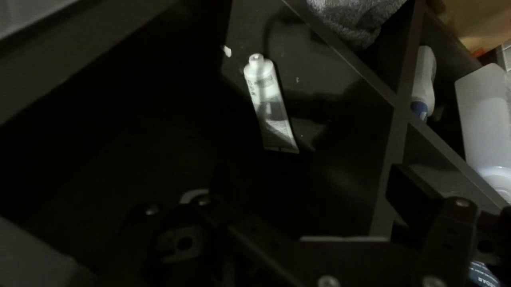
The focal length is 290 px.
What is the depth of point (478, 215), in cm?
11.0
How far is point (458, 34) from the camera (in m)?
0.494
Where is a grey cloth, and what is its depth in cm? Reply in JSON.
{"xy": [355, 17], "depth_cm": 40.5}
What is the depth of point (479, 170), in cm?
34.7
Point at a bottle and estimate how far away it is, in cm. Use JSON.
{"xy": [260, 73], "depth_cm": 29.8}
